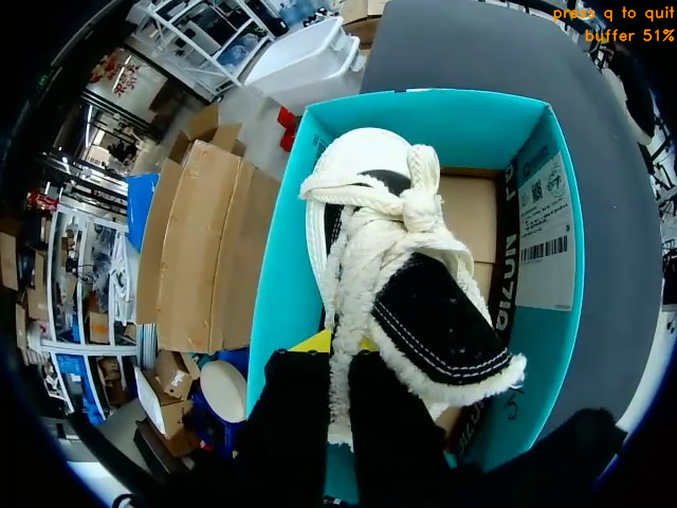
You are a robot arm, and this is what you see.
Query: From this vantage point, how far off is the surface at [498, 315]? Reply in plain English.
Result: Its depth is about 0.172 m.
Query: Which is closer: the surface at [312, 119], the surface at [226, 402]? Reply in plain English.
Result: The surface at [312, 119], by the look of it.
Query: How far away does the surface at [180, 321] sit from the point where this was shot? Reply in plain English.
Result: 0.374 m, roughly.
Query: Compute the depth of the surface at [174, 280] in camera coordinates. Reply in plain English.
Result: Approximately 0.366 m.
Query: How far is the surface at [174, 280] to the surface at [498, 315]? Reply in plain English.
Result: Looks like 0.535 m.
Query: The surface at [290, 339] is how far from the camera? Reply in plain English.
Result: Its depth is about 0.177 m.
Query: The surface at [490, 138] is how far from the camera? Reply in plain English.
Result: 0.152 m, roughly.
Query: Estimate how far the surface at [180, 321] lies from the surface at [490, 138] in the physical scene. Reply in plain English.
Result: It's about 0.589 m.
